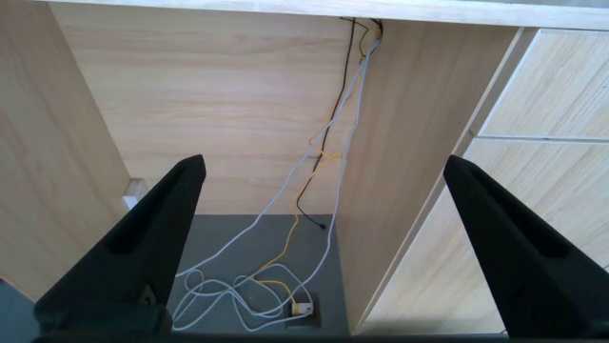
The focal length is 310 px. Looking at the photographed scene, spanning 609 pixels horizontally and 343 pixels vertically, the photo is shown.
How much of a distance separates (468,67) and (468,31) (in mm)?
44

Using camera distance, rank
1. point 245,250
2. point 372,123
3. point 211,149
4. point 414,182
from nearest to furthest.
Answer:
point 414,182 → point 372,123 → point 211,149 → point 245,250

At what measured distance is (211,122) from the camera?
926 millimetres

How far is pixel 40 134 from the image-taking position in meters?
0.685

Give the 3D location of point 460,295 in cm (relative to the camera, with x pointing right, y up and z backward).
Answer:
(34.0, -24.9, -70.4)

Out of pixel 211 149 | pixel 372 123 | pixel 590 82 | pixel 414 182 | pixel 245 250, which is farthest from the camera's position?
pixel 245 250

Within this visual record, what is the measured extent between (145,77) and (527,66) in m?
0.820

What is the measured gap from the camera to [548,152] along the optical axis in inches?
15.54

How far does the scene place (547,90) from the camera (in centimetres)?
33.2

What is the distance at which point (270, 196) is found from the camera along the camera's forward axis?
116.6 centimetres

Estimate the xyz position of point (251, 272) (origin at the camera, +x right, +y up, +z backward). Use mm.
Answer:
(-176, -310, -1089)

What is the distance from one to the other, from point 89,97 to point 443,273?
0.946 meters

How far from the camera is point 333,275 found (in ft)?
3.579

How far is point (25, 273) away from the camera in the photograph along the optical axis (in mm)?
668

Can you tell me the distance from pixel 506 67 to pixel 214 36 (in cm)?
64.0

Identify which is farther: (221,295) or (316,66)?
(221,295)

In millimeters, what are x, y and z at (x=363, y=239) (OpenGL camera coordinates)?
(155, -152, -835)

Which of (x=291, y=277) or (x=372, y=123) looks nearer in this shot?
(x=372, y=123)

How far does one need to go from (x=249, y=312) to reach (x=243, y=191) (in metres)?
0.397

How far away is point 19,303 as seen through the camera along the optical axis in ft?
2.314

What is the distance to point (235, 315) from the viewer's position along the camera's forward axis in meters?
1.009

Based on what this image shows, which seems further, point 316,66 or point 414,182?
point 316,66

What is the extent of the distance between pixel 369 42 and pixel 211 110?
17.89 inches
